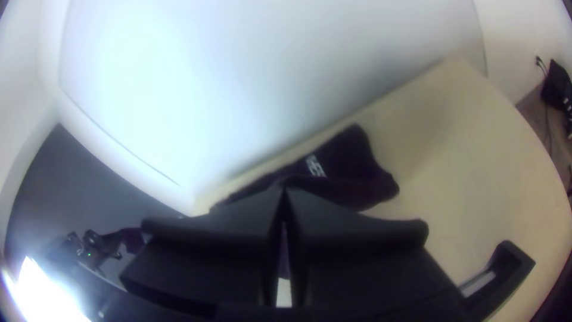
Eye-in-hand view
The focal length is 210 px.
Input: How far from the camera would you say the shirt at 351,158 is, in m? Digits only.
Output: 0.427
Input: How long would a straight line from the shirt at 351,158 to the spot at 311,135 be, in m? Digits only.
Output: 0.451
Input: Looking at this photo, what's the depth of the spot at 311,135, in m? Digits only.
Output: 0.873
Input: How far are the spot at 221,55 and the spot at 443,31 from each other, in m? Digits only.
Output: 0.776
